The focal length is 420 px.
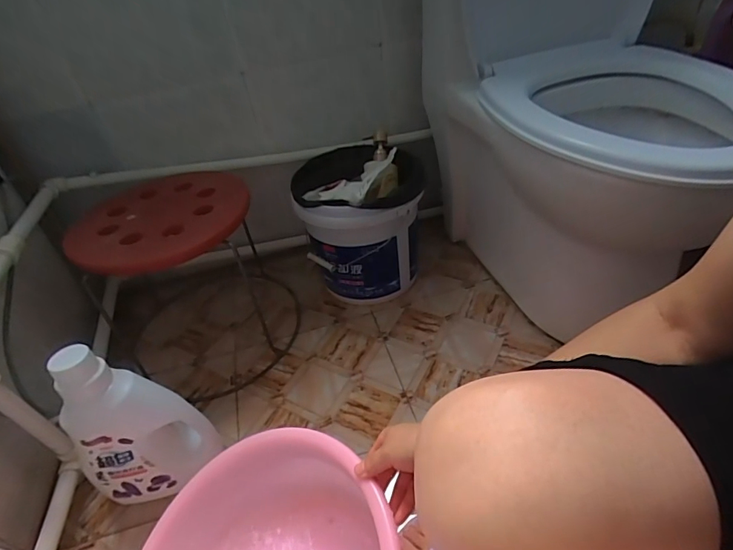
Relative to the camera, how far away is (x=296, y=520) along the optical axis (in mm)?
572

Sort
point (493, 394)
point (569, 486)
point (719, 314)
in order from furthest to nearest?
point (719, 314) → point (493, 394) → point (569, 486)

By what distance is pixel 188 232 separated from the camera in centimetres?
68.8

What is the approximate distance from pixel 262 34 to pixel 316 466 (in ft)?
2.60

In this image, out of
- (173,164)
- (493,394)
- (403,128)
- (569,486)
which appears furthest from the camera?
(403,128)

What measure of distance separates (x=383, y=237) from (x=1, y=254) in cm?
61.3

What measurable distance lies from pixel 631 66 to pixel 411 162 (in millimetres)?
428

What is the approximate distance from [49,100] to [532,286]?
0.93 metres

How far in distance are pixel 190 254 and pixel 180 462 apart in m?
0.31

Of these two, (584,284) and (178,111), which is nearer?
(584,284)

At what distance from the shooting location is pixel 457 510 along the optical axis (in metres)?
0.19

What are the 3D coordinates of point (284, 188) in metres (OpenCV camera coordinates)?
(-0.182, -0.192, 0.946)

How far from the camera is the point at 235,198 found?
0.71m

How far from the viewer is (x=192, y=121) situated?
32.26 inches

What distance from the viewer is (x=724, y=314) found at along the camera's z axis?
28.6 cm

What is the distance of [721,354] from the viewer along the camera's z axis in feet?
0.99

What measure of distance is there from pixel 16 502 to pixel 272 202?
67.5cm

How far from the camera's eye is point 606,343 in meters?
0.36

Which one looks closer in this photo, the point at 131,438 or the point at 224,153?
the point at 131,438

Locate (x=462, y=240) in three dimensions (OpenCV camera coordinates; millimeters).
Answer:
(231, -84, 1022)

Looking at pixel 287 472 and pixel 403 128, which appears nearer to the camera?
pixel 287 472

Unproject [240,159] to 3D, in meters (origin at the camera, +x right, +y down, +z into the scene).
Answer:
(-0.269, -0.248, 0.908)

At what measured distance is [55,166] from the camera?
2.669 feet
